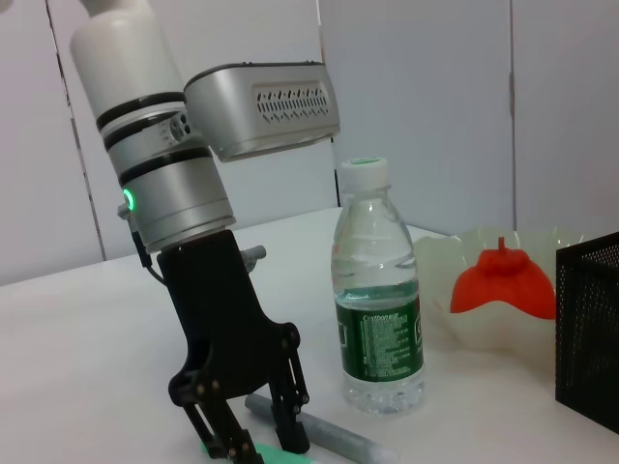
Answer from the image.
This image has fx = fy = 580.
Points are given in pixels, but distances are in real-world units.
- the spot at (599, 173) → the spot at (341, 150) length: 19in
- estimated depth of the spot at (397, 114): 34in
- the spot at (393, 124) range from camera: 34in
- depth of the spot at (599, 173): 23in
- 3D dist the spot at (393, 124) to the spot at (536, 287): 17in
- nearest pick (the spot at (341, 150), the spot at (582, 312)): The spot at (582, 312)
- the spot at (397, 114)–the spot at (231, 36) distance: 11in
